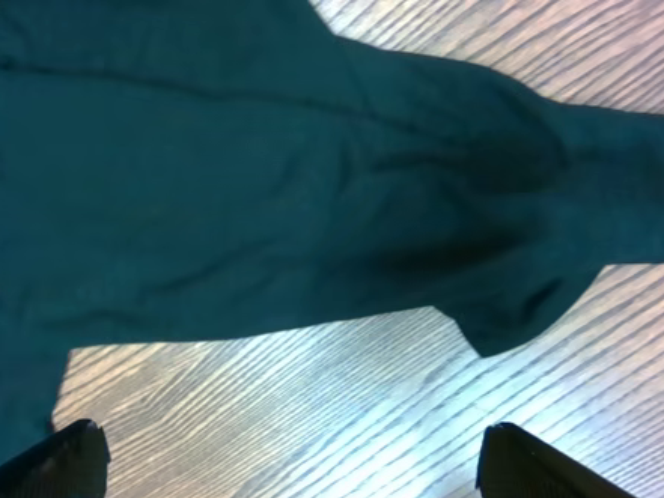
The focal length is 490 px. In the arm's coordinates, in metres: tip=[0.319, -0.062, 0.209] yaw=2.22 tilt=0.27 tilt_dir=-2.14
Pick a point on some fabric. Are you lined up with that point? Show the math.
Fabric: pixel (134, 170)
Spot straight below the gripper: (326, 263)
Offset right in the image ≈ -0.124 m
Offset up in the image ≈ 0.057 m
Image right, in the arm's axes = (cos(yaw), sin(yaw)) = (cos(2.22), sin(2.22)) = (-0.605, 0.797)
Image up, in the arm's axes = (-sin(yaw), cos(yaw)) = (-0.797, -0.605)
Move = offset right × image right + offset up × image up = -0.124 × (-0.605, 0.797) + 0.057 × (-0.797, -0.605) = (0.030, -0.133) m
New position = tip + move = (0.319, -0.062) + (0.030, -0.133) = (0.349, -0.195) m
Distance to move = √(0.030² + (-0.133)²) = 0.136 m
Lined up (within 0.02 m)? 0.136 ≥ 0.02, so no
